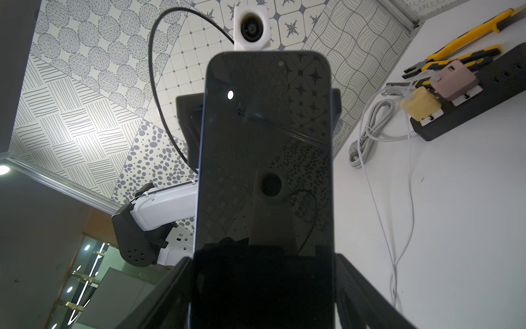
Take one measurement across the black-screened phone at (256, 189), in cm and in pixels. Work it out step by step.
True span ≈ 6.5 cm
Edges: (199, 189), (331, 189)
Span in the image = 331 - 199 = 132 px
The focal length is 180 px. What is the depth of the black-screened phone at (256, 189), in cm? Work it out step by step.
Distance from the camera = focal length * true span / span in the image = 180 * 6.5 / 132 = 8.9 cm
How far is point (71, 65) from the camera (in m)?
0.562
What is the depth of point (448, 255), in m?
0.255
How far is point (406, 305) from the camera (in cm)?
27.0
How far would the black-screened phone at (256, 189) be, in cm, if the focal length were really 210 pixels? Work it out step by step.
Distance from the camera = focal length * true span / span in the image = 210 * 6.5 / 132 = 10.3 cm
